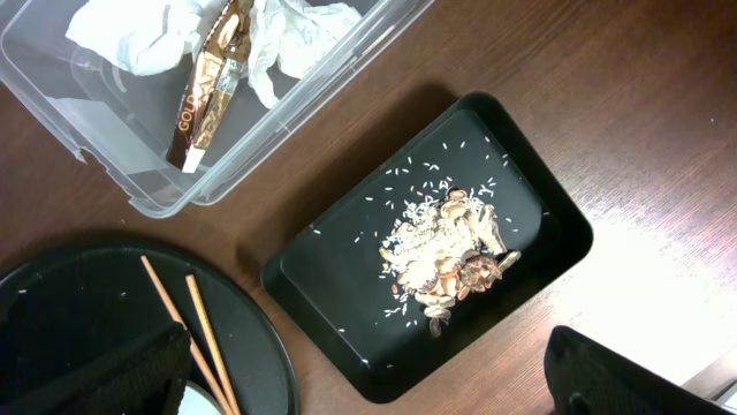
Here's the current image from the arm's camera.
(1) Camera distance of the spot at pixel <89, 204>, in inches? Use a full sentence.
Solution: The spot at pixel <89, 204> has a depth from the camera of 15.0 inches.
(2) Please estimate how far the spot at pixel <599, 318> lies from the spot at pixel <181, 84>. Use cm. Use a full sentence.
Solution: The direct distance between the spot at pixel <599, 318> and the spot at pixel <181, 84> works out to 48.8 centimetres.
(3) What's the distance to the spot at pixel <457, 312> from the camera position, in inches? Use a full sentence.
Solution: The camera is separated from the spot at pixel <457, 312> by 15.2 inches.
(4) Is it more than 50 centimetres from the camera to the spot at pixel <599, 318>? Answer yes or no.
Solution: no
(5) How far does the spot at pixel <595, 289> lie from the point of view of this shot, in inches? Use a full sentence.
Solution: From where the picture was taken, the spot at pixel <595, 289> is about 15.4 inches away.
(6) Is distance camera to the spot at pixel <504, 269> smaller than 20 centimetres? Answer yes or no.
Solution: no
